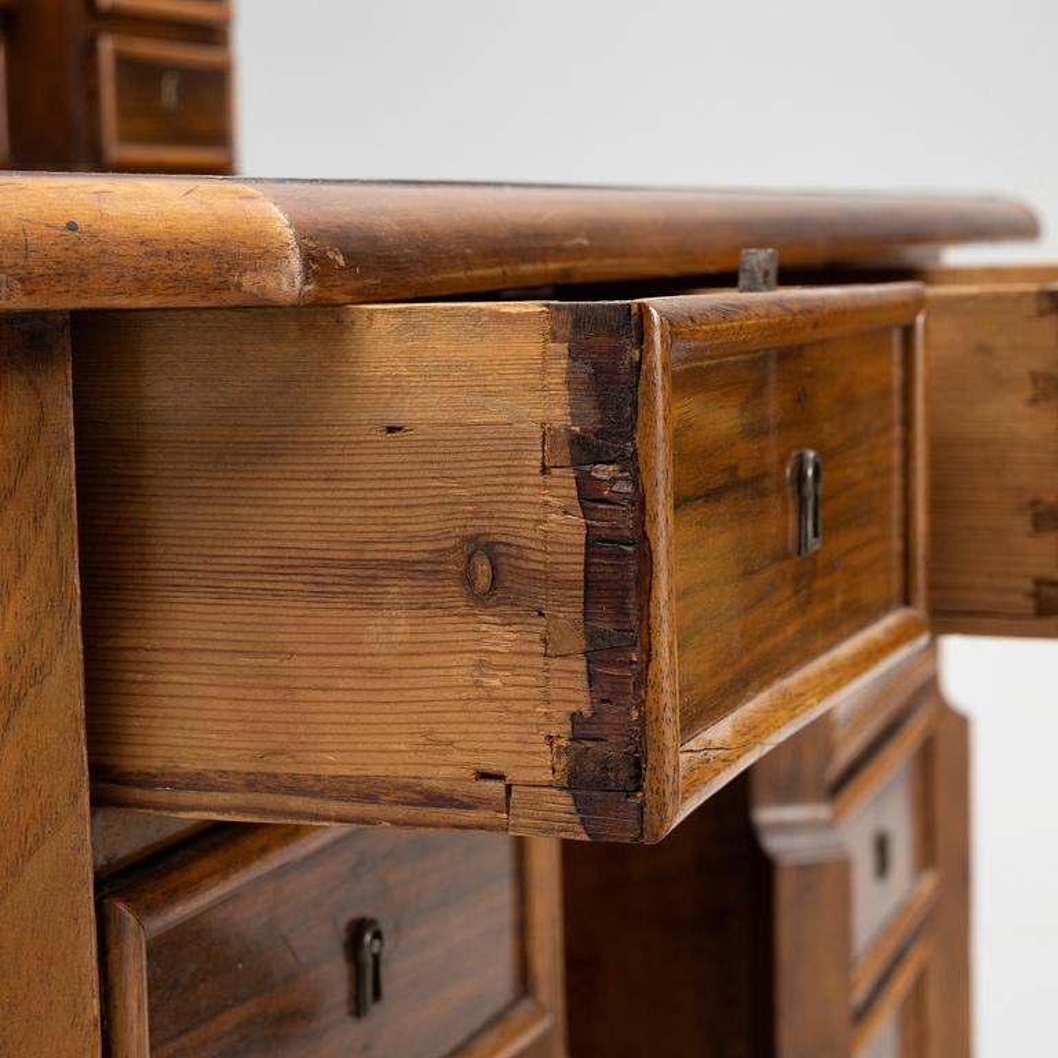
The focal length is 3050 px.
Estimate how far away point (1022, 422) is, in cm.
97.8
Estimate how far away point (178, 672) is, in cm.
73.0
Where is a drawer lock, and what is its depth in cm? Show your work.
Location: (809, 499)
Edge pixels: (807, 448), (809, 554)
Size in the image = √((809 - 807)² + (554 - 448)²) = 106 px
Physical size ≈ 2.8 cm
Depth = focal length × physical size / size in the image = 3050 × 2.8 / 106 = 80.6 cm
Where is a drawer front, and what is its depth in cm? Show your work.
Location: (765, 509)
Edge pixels: (707, 794), (814, 294)
Size in the image = √((814 - 707)² + (794 - 294)²) = 511 px
Physical size ≈ 13.5 cm
Depth = focal length × physical size / size in the image = 3050 × 13.5 / 511 = 80.6 cm
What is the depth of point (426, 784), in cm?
71.4
